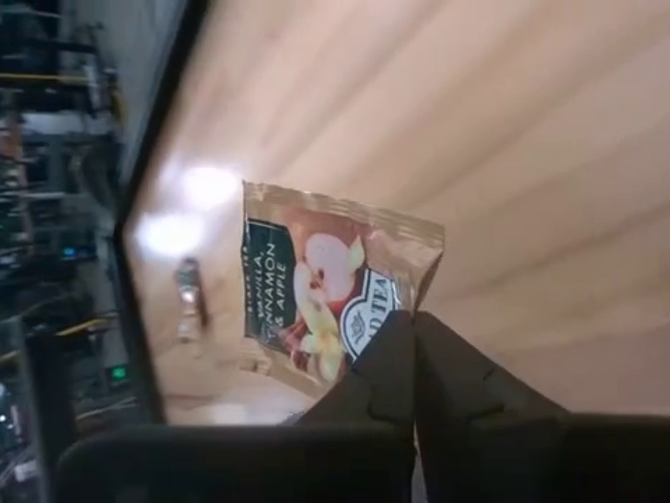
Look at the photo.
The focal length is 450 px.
Query: At what distance from the camera does the tan tea sachet near (331, 285) appear?
Result: About 12.3 cm
Query: If I drew a straight line from the tan tea sachet near (331, 285) to pixel (394, 394), how long would it be?
Result: About 6.0 cm
Query: So how far away from us is pixel (394, 394) in this picture?
Result: About 6.5 cm
Query: which one closer to camera, pixel (381, 57) or pixel (318, 316)?
Result: Pixel (318, 316)
Query: Which is nearest the camera out of pixel (455, 422) and pixel (413, 101)?
Result: Pixel (455, 422)
Query: Camera-to-pixel (450, 183) range?
Result: About 15.6 cm
Query: What distance separates pixel (229, 235) from the camera?
Result: About 33.2 cm
Query: How far is it from pixel (450, 183) over to pixel (381, 57)?
Result: About 6.0 cm
